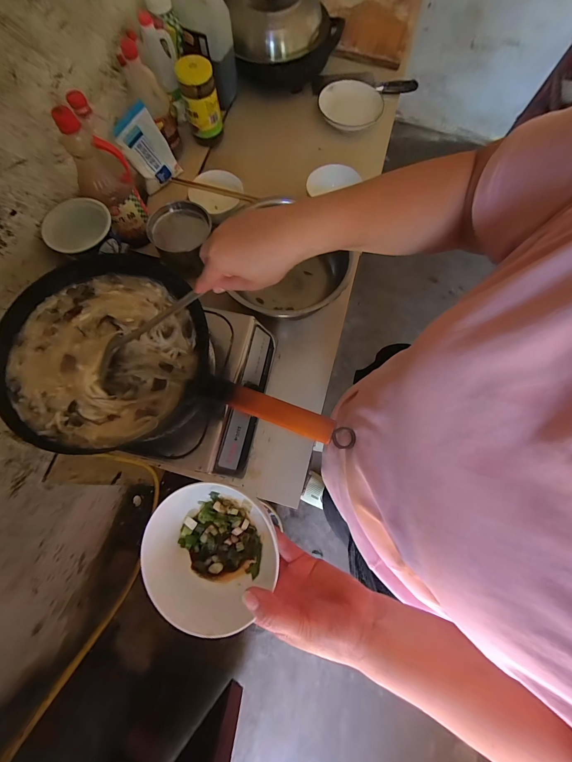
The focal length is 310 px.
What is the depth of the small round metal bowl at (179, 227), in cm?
66.7
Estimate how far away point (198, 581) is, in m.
0.26
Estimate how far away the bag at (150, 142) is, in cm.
72.0
